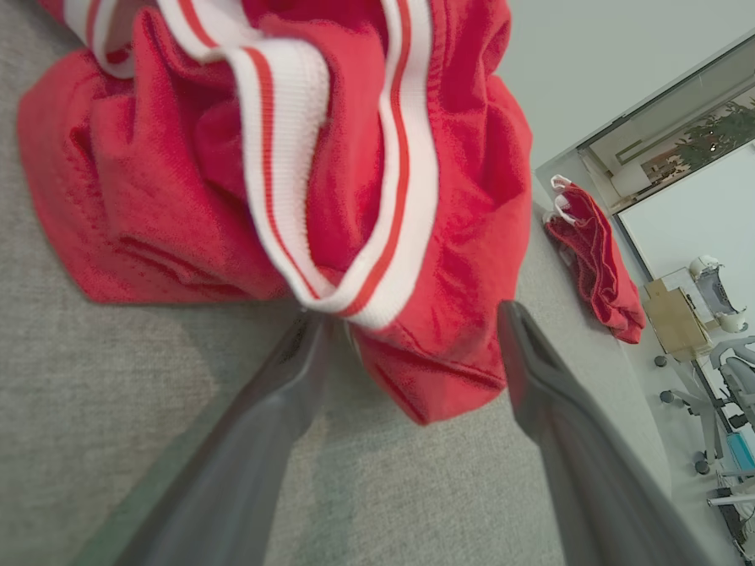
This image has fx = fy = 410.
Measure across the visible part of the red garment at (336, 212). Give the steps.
Real size: about 12.4 cm
Endpoints: (37, 212), (528, 212)
Apparent size = 528 - 37 = 491 px
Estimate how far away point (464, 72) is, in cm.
12.8
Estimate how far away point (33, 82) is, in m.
0.100
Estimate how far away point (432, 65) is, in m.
0.123
